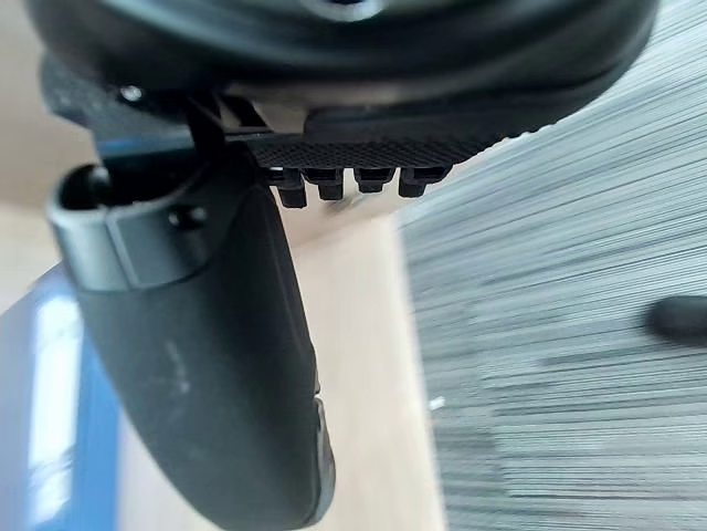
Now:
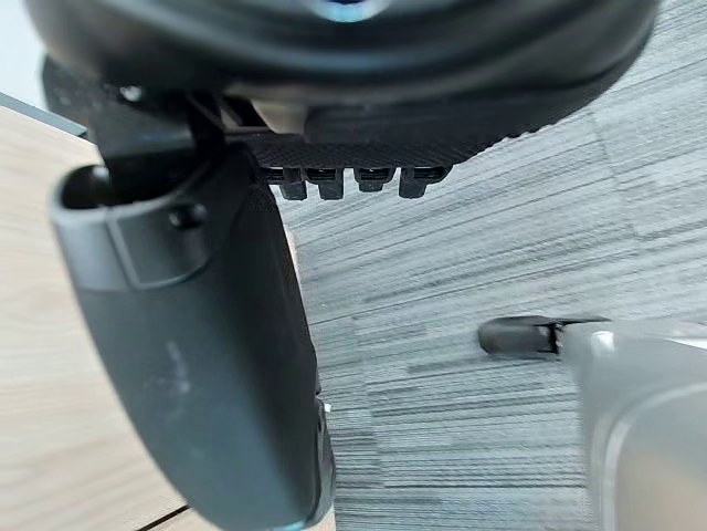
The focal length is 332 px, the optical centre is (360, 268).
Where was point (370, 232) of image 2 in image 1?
[488, 207]
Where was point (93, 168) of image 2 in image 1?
on the gripper
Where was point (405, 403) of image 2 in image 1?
[537, 400]
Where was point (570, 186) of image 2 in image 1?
out of view
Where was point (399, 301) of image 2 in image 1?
[526, 283]
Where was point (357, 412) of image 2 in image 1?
[473, 410]
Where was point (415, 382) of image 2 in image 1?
[550, 376]
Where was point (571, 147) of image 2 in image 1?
out of view
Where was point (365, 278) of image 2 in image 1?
[481, 257]
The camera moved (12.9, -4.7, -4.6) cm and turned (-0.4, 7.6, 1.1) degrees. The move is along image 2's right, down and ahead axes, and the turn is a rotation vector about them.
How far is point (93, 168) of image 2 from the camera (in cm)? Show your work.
Match in image 1: it moves with the camera, so can't triangulate
Depth by eye: about 5.5 cm
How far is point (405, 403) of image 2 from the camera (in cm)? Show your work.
Match in image 1: (537, 400)
Lens distortion: small
Corrected for the turn = (537, 400) rotated by (0.4, -7.6, -1.1) degrees = (486, 387)
Parallax in x = 486 - 405 = 81 px
Pixels from centre = 486 - 360 = 126 px
Depth = (focal length * move right - pixels from centre * move ahead) / parallax = (332 * 12.9 - 126 * (-4.6)) / 81 = (4282.8 - (-579.6)) / 81 = 4862.4 / 81 = 60.0 cm
